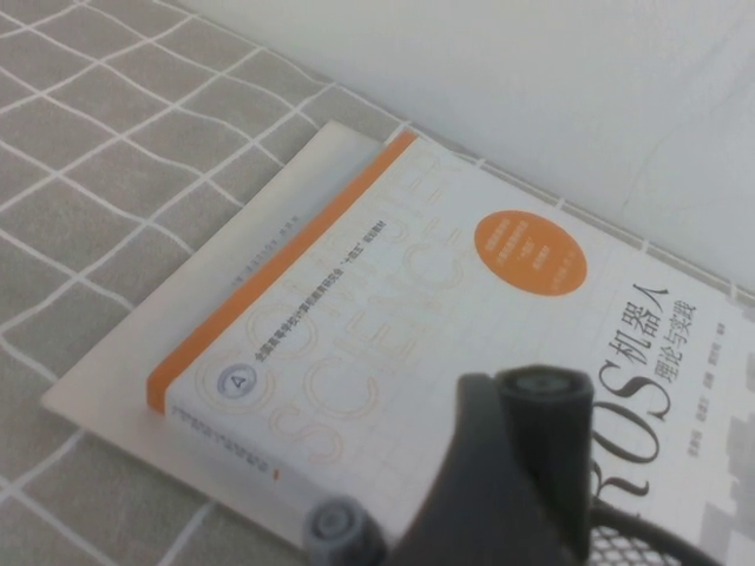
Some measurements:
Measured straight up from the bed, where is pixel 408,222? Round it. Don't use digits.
two centimetres
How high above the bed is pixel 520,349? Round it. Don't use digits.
two centimetres
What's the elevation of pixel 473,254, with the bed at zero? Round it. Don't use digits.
two centimetres
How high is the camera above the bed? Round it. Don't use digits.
twenty-one centimetres
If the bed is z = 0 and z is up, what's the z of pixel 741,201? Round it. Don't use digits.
three centimetres
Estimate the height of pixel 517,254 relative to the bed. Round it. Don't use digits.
two centimetres
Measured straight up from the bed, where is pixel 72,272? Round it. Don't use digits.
zero centimetres
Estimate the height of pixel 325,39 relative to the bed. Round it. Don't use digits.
two centimetres
